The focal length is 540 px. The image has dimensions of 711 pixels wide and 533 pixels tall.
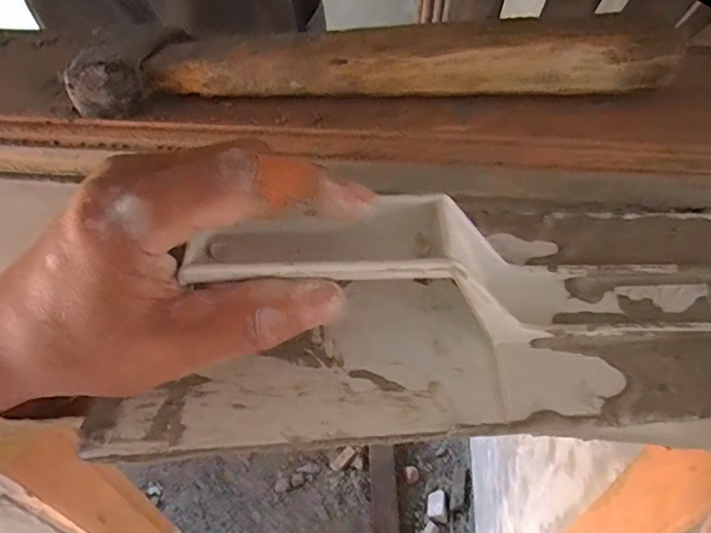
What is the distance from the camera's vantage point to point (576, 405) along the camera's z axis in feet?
0.634

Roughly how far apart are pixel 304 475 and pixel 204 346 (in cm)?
247.3

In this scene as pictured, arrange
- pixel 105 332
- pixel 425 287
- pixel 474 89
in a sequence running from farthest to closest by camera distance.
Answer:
pixel 474 89 > pixel 425 287 > pixel 105 332

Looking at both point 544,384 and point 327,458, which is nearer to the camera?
point 544,384

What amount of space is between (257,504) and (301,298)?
246.4cm

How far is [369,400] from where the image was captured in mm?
198

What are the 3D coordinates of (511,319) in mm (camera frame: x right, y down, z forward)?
(57, 20, 198)

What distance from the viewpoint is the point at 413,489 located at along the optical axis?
237.1cm

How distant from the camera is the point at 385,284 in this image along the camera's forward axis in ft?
0.735

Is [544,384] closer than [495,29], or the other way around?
[544,384]

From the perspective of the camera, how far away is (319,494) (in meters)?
2.406

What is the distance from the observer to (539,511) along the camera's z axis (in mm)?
1301

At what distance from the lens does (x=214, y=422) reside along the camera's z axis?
19.5cm

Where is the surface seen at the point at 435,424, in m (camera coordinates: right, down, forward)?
(0.029, 0.056, 0.192)

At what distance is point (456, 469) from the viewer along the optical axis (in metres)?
2.378

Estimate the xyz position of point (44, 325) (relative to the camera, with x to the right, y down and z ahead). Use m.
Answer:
(-0.096, 0.018, 0.166)

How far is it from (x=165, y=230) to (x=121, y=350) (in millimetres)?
41

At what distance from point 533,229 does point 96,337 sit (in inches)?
7.06

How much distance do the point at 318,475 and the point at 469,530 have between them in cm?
69.6

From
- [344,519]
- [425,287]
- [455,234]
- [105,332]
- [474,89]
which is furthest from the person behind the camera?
[344,519]

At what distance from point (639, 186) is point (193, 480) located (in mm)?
2537

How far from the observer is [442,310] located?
0.218 m

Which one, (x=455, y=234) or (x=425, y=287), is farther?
(x=425, y=287)
